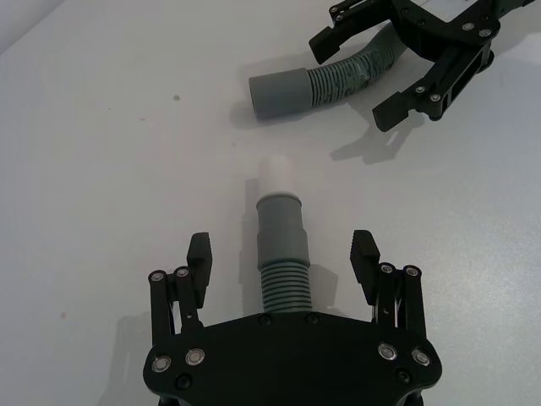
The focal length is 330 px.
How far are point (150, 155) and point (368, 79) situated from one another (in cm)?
16.4

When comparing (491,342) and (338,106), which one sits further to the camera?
(338,106)

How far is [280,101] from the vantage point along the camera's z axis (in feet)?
0.73

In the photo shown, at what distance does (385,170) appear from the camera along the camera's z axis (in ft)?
0.74

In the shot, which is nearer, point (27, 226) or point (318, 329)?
point (318, 329)

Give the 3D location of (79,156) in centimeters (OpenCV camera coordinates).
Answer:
(-12.4, -2.7, 21.4)

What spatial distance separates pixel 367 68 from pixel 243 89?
9.3 cm

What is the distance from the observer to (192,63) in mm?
269

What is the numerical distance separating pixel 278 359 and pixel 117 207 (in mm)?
149

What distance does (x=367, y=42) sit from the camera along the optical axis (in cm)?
29.2

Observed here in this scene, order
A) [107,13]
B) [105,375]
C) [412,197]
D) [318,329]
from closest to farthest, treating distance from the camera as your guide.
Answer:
[318,329], [105,375], [412,197], [107,13]

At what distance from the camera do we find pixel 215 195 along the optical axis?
21.0 cm

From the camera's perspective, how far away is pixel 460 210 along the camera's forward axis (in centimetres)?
21.5

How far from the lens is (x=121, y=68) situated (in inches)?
10.23

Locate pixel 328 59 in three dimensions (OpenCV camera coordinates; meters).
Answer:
(0.047, -0.115, 0.275)

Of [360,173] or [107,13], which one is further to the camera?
[107,13]

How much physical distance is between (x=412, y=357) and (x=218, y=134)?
0.18m

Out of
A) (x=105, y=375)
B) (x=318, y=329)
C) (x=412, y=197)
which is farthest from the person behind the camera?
(x=412, y=197)

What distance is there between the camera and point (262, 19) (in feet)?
1.00

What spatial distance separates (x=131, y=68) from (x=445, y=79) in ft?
0.73

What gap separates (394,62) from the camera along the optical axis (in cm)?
25.6

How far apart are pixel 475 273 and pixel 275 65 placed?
209mm

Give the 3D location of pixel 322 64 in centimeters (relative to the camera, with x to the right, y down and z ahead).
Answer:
(4.1, -10.9, 27.2)
